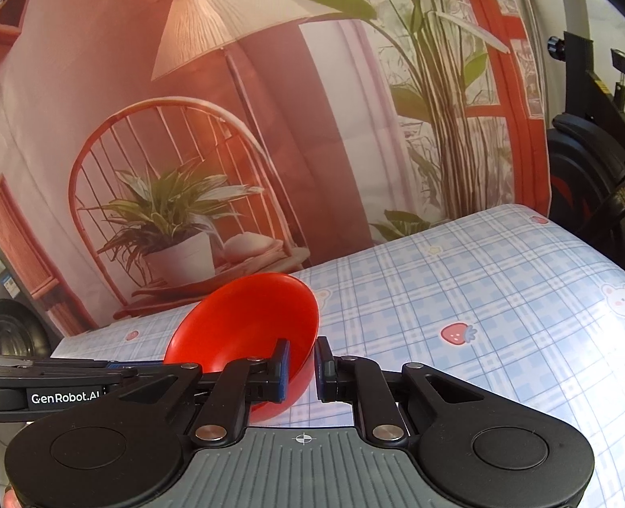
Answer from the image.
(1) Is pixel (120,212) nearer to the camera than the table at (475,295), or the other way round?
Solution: The table at (475,295)
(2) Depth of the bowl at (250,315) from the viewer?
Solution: 20.2 centimetres
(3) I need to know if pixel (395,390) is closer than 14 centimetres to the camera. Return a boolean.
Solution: True
